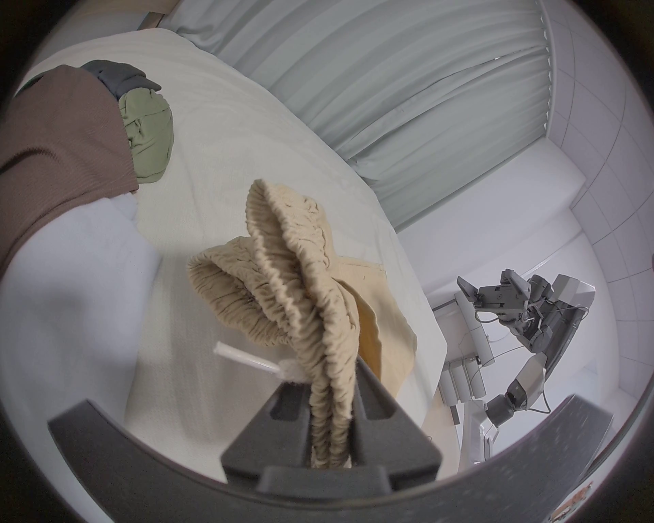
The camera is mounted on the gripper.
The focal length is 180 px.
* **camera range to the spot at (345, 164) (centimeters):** 116
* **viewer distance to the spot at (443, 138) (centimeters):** 111
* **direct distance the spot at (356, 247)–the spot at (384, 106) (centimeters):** 116
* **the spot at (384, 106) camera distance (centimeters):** 92
